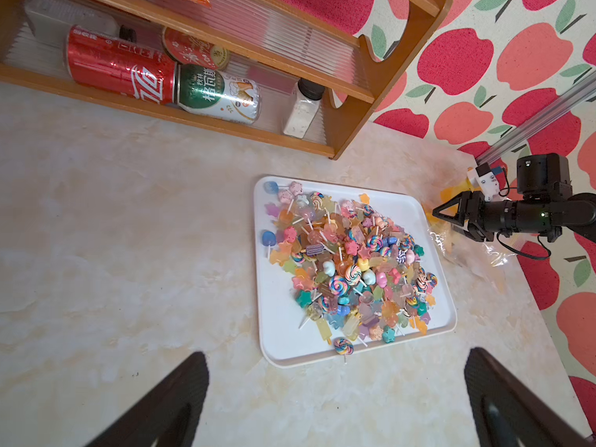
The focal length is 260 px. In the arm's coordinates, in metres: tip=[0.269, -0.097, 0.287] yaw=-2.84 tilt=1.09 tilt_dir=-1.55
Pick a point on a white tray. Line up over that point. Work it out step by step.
White tray: pixel (289, 347)
Where the gripper would land: (222, 377)
Gap right in the image ~ 0.078 m
Gap up in the image ~ 0.033 m
Image right, in the arm's axes = (cos(yaw), sin(yaw)) = (cos(-2.84), sin(-2.84)) = (-0.955, -0.297)
Image up, in the arm's axes = (-sin(yaw), cos(yaw)) = (0.297, -0.955)
Move = gap right * image right + gap up * image up = 0.078 * (-0.955, -0.297) + 0.033 * (0.297, -0.955) = (-0.065, -0.055) m
New position = tip + move = (0.269, -0.097) + (-0.065, -0.055) = (0.204, -0.152) m
Length of the move = sqrt((-0.065)**2 + (-0.055)**2) = 0.085 m
Lined up already (within 0.02 m)? 0.085 >= 0.02, so no
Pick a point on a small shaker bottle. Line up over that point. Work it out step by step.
Small shaker bottle: pixel (308, 92)
Where the gripper would land: (222, 377)
Gap right in the image ~ 0.034 m
Gap up in the image ~ 0.357 m
Image right, in the arm's axes = (cos(yaw), sin(yaw)) = (cos(-2.84), sin(-2.84)) = (-0.955, -0.297)
Image up, in the arm's axes = (-sin(yaw), cos(yaw)) = (0.297, -0.955)
Move = gap right * image right + gap up * image up = 0.034 * (-0.955, -0.297) + 0.357 * (0.297, -0.955) = (0.074, -0.351) m
New position = tip + move = (0.269, -0.097) + (0.074, -0.351) = (0.343, -0.448) m
Length of the move = sqrt(0.074**2 + (-0.351)**2) = 0.359 m
Lined up already (within 0.02 m)? 0.359 >= 0.02, so no
